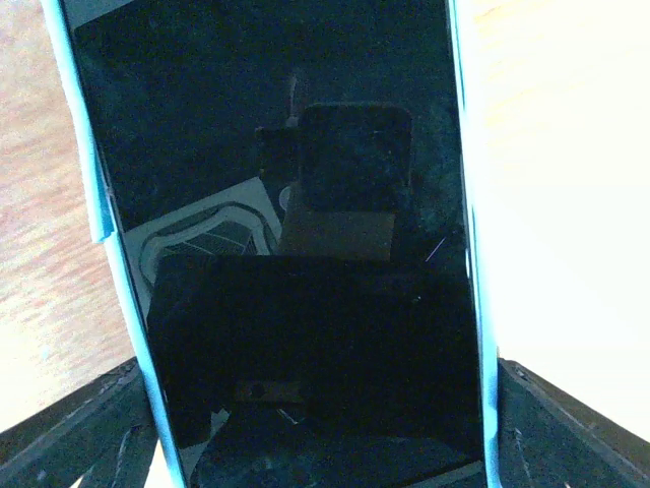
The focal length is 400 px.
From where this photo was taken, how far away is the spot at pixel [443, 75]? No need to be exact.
~3 in

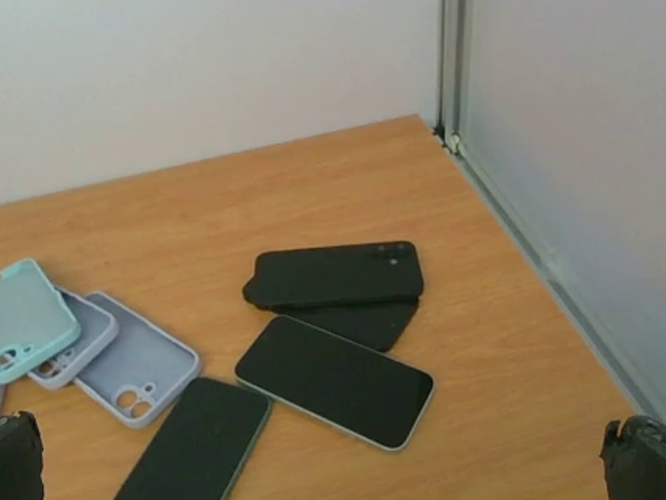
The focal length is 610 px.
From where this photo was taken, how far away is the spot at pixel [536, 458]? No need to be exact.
~16 in

